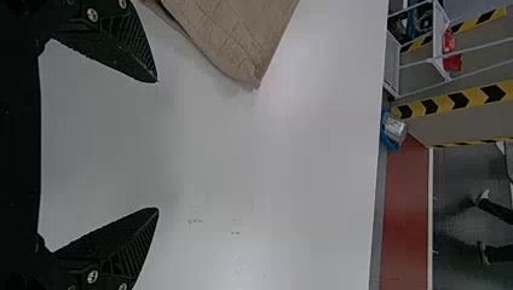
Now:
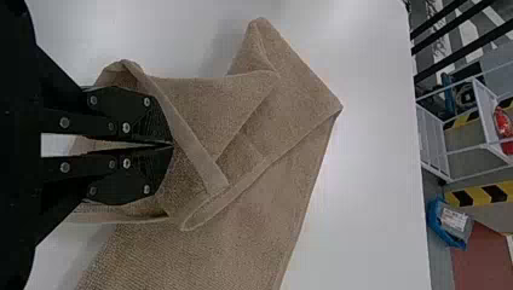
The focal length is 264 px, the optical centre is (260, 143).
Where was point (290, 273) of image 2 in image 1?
[298, 14]
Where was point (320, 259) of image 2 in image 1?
[317, 16]
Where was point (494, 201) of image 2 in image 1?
[427, 112]
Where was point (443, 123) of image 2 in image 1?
[400, 47]
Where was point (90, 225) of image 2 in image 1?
out of view
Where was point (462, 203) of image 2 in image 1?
[403, 115]
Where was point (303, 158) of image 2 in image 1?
out of view
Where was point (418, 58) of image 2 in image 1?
out of view
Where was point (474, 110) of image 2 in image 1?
[429, 34]
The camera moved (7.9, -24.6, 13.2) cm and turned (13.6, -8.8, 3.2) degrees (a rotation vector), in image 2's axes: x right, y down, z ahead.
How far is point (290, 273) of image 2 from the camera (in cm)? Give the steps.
Same point in image 1: (298, 14)
Lens distortion: small
Without the rotation = (298, 14) rotated by (-13.6, 8.8, -3.2) degrees = (331, 79)
Shift in y = 79 - 273 = -194 px
Pixels from centre = 79 - 143 = -64 px
Depth = (focal length · move down - pixels from centre · move ahead) / shift = (264 · (-24.6) - (-64) · 13.2) / (-194) = (-6494.4 - (-844.8)) / (-194) = -5649.6 / (-194) = 29.1 cm
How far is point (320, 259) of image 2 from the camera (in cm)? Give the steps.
Same point in image 1: (317, 16)
Lens distortion: small
Without the rotation = (317, 16) rotated by (-13.6, 8.8, -3.2) degrees = (349, 79)
Shift in y = 79 - 259 = -180 px
Pixels from centre = 79 - 143 = -64 px
Depth = (focal length · move down - pixels from centre · move ahead) / shift = (264 · (-24.6) - (-64) · 13.2) / (-180) = (-6494.4 - (-844.8)) / (-180) = -5649.6 / (-180) = 31.4 cm
